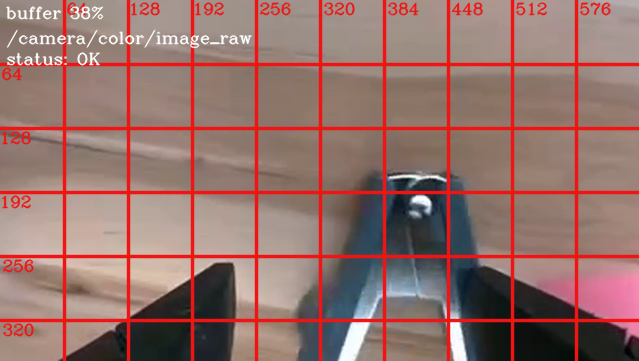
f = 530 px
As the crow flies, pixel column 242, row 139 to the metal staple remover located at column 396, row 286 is 5 centimeters.
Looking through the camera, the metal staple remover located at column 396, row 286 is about 13 centimeters away.
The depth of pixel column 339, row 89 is 11 centimeters.
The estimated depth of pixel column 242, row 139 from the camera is 12 centimeters.
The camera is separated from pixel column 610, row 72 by 10 centimeters.
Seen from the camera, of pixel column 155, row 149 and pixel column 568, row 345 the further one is pixel column 155, row 149.
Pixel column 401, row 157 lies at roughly 12 centimeters from the camera.
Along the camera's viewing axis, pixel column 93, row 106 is 12 centimeters out.
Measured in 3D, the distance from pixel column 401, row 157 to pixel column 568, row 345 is 6 centimeters.
